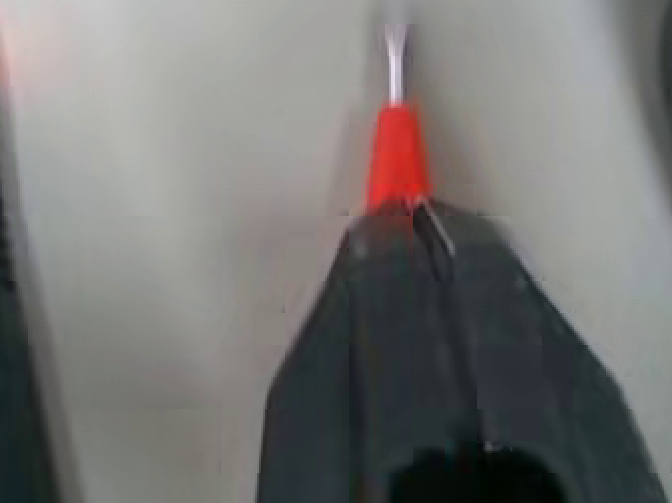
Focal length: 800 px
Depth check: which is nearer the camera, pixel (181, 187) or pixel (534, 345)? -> Pixel (534, 345)
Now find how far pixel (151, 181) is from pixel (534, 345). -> Roughly 63 mm
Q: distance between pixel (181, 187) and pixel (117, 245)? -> Roughly 12 mm
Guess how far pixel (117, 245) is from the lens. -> Roughly 108 mm
